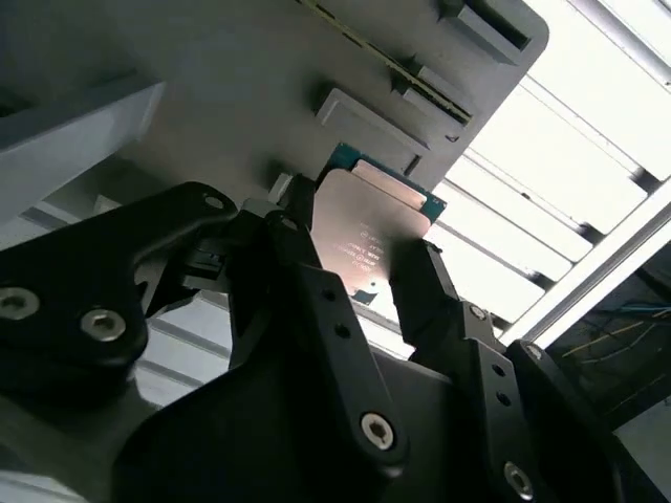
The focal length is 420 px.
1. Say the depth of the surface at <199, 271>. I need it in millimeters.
It's roughly 103 mm from the lens.
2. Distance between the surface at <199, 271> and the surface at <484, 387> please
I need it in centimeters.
That's roughly 7.0 cm.
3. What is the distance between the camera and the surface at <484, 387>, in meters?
The camera is 0.084 m from the surface at <484, 387>.
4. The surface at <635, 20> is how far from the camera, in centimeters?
19.2 cm, roughly.
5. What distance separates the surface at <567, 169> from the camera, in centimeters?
About 22.7 cm.
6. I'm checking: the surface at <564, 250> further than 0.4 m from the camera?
Nope
